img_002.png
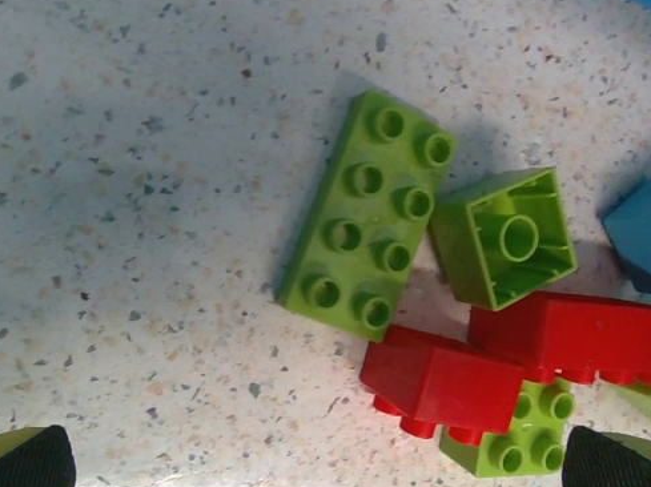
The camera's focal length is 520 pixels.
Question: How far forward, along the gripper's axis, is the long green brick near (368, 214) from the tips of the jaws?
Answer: 6.5 cm

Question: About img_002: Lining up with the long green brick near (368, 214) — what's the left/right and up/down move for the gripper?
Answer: 1.3 cm right, 2.1 cm up

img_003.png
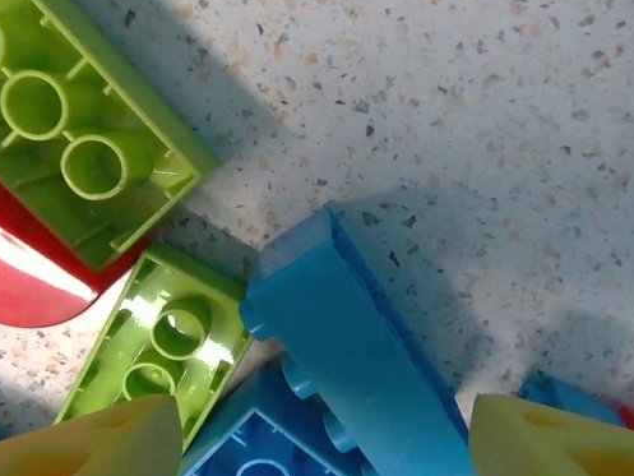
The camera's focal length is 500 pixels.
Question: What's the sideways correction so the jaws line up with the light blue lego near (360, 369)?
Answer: 0.7 cm right

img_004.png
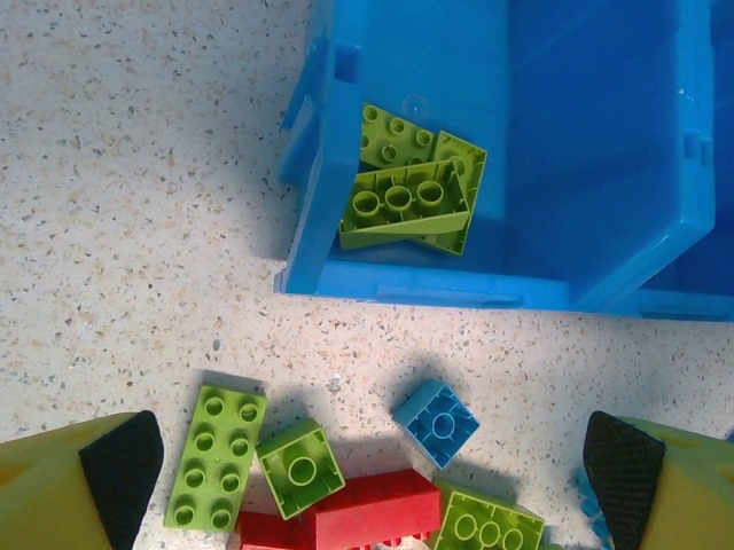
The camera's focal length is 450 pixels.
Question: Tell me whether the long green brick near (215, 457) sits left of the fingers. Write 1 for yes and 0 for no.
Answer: 1

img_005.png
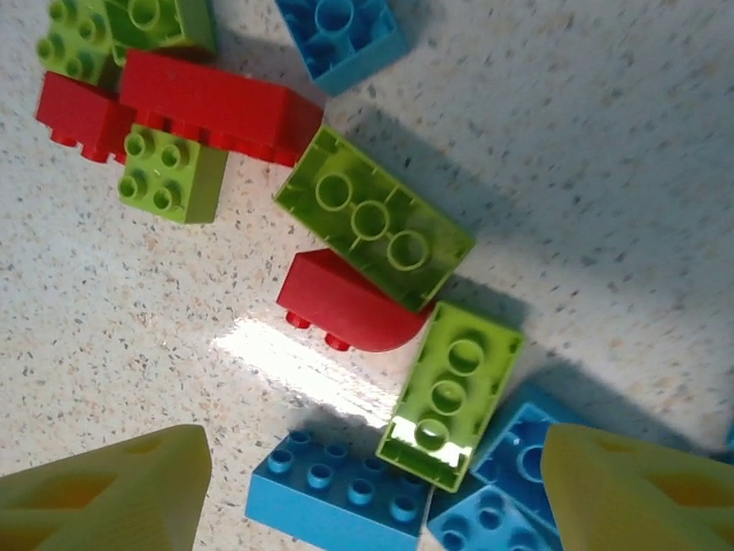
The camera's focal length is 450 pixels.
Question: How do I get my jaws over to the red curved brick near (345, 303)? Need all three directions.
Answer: 0.9 cm left, 0.2 cm up, 5.8 cm forward

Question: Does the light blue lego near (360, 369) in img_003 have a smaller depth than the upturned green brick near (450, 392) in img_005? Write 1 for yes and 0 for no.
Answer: 1

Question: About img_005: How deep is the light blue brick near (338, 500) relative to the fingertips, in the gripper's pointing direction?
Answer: 3.9 cm

